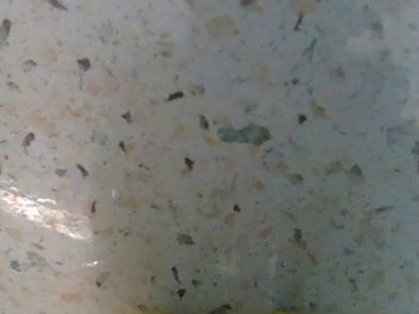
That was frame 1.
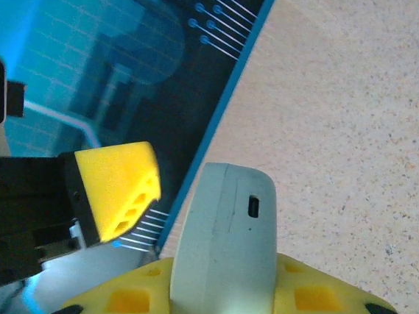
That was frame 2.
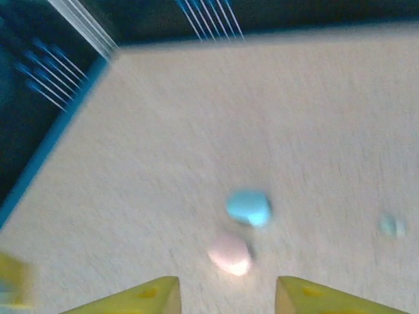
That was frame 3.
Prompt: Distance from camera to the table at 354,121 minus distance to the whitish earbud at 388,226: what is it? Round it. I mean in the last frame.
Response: 4 in

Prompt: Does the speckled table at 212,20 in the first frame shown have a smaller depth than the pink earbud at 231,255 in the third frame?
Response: Yes

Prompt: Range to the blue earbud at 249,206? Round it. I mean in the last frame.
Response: 16 in

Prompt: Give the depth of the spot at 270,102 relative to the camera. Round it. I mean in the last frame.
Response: 20 in

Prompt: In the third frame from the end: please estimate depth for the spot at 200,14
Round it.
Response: 3 in

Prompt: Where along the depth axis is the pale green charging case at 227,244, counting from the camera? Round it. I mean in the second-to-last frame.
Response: 3 in

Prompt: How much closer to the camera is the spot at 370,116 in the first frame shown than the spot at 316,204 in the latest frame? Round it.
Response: 13 in

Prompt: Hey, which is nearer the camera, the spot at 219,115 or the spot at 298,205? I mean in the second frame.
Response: The spot at 298,205

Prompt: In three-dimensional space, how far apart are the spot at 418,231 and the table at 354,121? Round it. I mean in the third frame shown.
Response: 7 in

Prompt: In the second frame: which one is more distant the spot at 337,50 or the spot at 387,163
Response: The spot at 337,50

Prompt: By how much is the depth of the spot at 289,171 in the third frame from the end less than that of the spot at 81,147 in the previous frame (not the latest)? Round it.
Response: 22 in

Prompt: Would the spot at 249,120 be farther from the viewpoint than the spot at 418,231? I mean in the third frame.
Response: Yes

